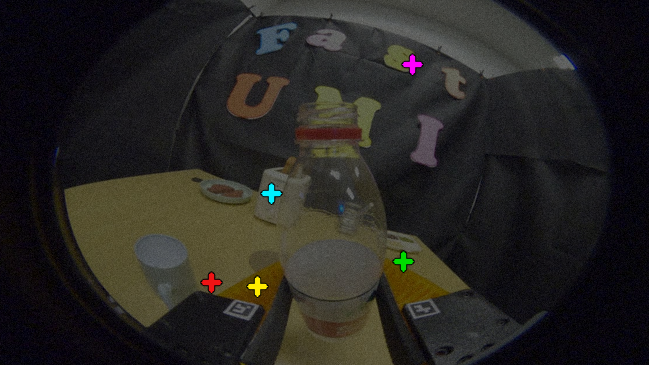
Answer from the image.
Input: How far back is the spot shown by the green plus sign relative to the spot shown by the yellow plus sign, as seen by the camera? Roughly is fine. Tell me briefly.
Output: 16 inches.
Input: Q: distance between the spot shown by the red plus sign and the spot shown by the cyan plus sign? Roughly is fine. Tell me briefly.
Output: Estimated: 13 inches.
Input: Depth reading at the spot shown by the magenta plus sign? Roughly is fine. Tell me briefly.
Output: The spot shown by the magenta plus sign sits about 34 inches away.
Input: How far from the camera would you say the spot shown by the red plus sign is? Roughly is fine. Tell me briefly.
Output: 9 inches, roughly.
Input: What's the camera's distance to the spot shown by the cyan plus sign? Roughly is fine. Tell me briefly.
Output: Approximately 20 inches.
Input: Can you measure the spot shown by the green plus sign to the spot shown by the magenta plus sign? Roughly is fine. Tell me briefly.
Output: Best guess: 48 inches.
